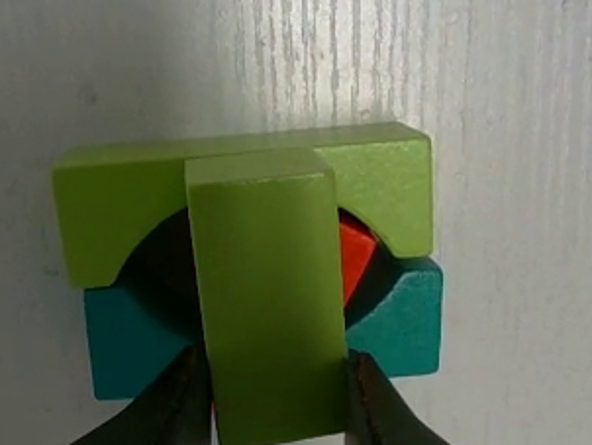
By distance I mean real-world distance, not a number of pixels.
Query: How far is pixel x=95, y=324 away from pixel x=387, y=67?
Result: 0.085 m.
Query: What's the depth to pixel x=202, y=346?
Result: 0.146 m.
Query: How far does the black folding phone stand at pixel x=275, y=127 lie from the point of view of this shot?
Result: This photo doesn't show any black folding phone stand.
